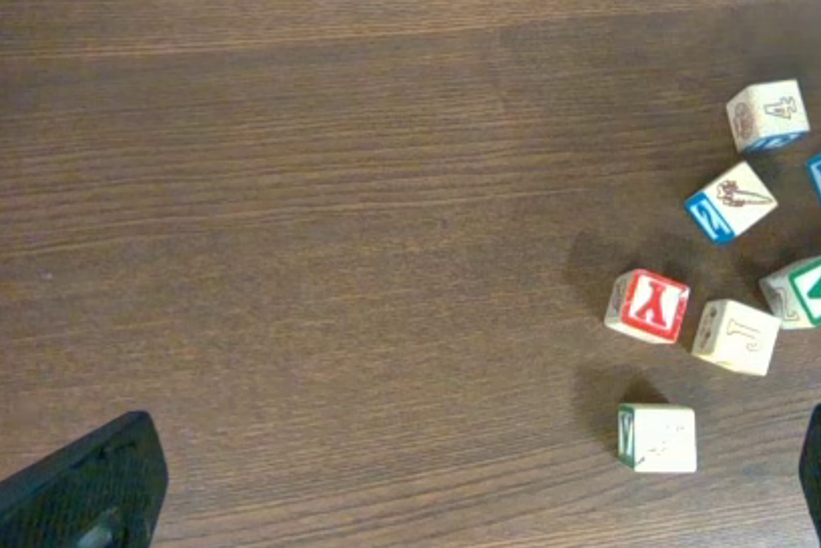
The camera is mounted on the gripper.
Question: Could you work out how far sideways the hand needs to shift to line up with the red-lettered cube near (649, 296)? Give it in cm. No need to be exact.
Answer: right 8

Question: What distance along the pointing axis separates the jaws from the red-lettered cube near (649, 296)? Give it in cm. No need to be exact. Leave out the unit.
Answer: 21

